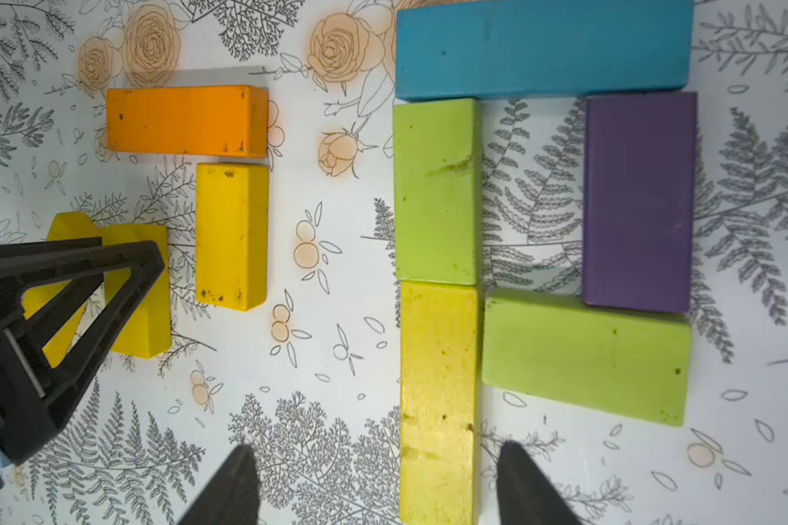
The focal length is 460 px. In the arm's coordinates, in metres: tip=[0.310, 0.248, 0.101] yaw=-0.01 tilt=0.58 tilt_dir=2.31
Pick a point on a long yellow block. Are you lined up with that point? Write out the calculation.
Long yellow block: pixel (440, 310)
Spot straight below the gripper: (459, 349)
Gap right in the picture ~ -0.007 m
Gap up in the picture ~ 0.013 m
Picture right, in the arm's axes = (cos(yaw), sin(yaw)) = (cos(-0.01), sin(-0.01)) = (1.000, -0.010)
Picture up, in the arm's axes = (-sin(yaw), cos(yaw)) = (0.010, 1.000)
Move = gap right * picture right + gap up * picture up = -0.007 * (1.000, -0.010) + 0.013 * (0.010, 1.000) = (-0.007, 0.013) m
Target = tip + move = (0.310, 0.248) + (-0.007, 0.013) = (0.303, 0.261) m
Distance to move = sqrt((-0.007)**2 + 0.013**2) = 0.015 m
Lined up (within 0.02 m)? 0.015 < 0.02, so yes
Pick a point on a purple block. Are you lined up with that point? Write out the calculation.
Purple block: pixel (641, 138)
Spot straight below the gripper: (459, 349)
Gap right in the picture ~ 0.053 m
Gap up in the picture ~ 0.068 m
Picture right, in the arm's axes = (cos(yaw), sin(yaw)) = (cos(-0.01), sin(-0.01)) = (1.000, -0.010)
Picture up, in the arm's axes = (-sin(yaw), cos(yaw)) = (0.010, 1.000)
Move = gap right * picture right + gap up * picture up = 0.053 * (1.000, -0.010) + 0.068 * (0.010, 1.000) = (0.054, 0.067) m
Target = tip + move = (0.310, 0.248) + (0.054, 0.067) = (0.364, 0.315) m
Distance to move = sqrt(0.054**2 + 0.067**2) = 0.086 m
Lined up (within 0.02 m)? 0.086 >= 0.02, so no
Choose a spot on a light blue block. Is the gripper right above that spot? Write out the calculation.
Light blue block: pixel (591, 40)
Spot straight below the gripper: (459, 349)
Gap right in the picture ~ 0.040 m
Gap up in the picture ~ 0.095 m
Picture right, in the arm's axes = (cos(yaw), sin(yaw)) = (cos(-0.01), sin(-0.01)) = (1.000, -0.010)
Picture up, in the arm's axes = (-sin(yaw), cos(yaw)) = (0.010, 1.000)
Move = gap right * picture right + gap up * picture up = 0.040 * (1.000, -0.010) + 0.095 * (0.010, 1.000) = (0.041, 0.095) m
Target = tip + move = (0.310, 0.248) + (0.041, 0.095) = (0.351, 0.343) m
Distance to move = sqrt(0.041**2 + 0.095**2) = 0.103 m
Lined up (within 0.02 m)? 0.103 >= 0.02, so no
